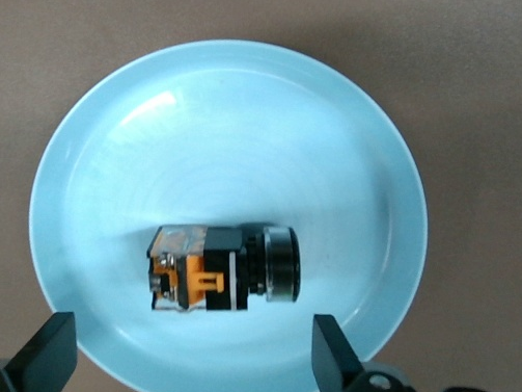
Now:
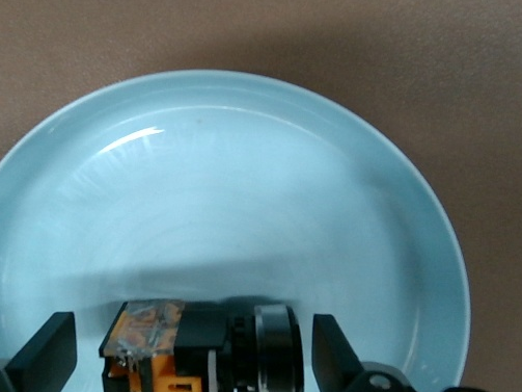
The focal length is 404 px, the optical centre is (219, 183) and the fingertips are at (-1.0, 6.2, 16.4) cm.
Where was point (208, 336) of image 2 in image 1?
[229, 241]
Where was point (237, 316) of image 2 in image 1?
[249, 235]
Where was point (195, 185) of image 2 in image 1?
[218, 133]
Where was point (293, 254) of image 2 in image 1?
[294, 189]
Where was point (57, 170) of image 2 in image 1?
[109, 121]
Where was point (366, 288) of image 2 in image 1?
[350, 217]
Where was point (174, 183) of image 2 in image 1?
[201, 131]
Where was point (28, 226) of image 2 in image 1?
[84, 165]
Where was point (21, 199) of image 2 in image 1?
[80, 144]
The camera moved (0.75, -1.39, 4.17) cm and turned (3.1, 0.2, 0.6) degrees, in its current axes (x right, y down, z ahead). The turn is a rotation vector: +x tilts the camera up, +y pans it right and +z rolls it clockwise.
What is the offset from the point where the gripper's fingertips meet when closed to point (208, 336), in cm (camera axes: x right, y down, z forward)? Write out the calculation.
Same point in image 1: (229, 241)
Lens distortion: small
With the camera's turn undone = (229, 241) rotated by (-3.1, -0.2, -0.6) degrees = (228, 263)
Disparity in y = 263 − 336 = -73 px
Pixels from centre = 263 − 183 = 80 px
Depth = (focal length × move down − pixels from centre × move ahead) ÷ disparity = (404 × (-1.39) − 80 × 4.17) ÷ (-73) = (-561.56 − 333.6) ÷ (-73) = -895.16 ÷ (-73) = 12.3 cm
Right of the camera = (x − centre x) × depth ÷ focal length = (208 − 219) × 12.3 ÷ 404 = -0.3 cm
Down from the camera = (y − centre y) × depth ÷ focal length = (336 − 183) × 12.3 ÷ 404 = 4.7 cm
From the fingertips = (right, down, depth) − fingertips = (-0.3, 4.7, 12.3) − (-1.0, 6.2, 16.4) = (0.7, -1.5, -4.1) cm
Between the fingers? no
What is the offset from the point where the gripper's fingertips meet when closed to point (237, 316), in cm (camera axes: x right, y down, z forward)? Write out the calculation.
Same point in image 1: (249, 235)
Lens distortion: small
With the camera's turn undone = (249, 235) rotated by (-3.1, -0.2, -0.6) degrees = (248, 257)
Disparity in y = 257 − 316 = -59 px
Pixels from centre = 257 − 183 = 74 px
Depth = (focal length × move down − pixels from centre × move ahead) ÷ disparity = (404 × (-1.39) − 74 × 4.17) ÷ (-59) = (-561.56 − 308.58) ÷ (-59) = -870.14 ÷ (-59) = 14.7 cm
Right of the camera = (x − centre x) × depth ÷ focal length = (237 − 219) × 14.7 ÷ 404 = 0.7 cm
Down from the camera = (y − centre y) × depth ÷ focal length = (316 − 183) × 14.7 ÷ 404 = 4.8 cm
From the fingertips = (right, down, depth) − fingertips = (0.7, 4.8, 14.7) − (-1.0, 6.2, 16.4) = (1.7, -1.4, -1.7) cm
Between the fingers? maybe
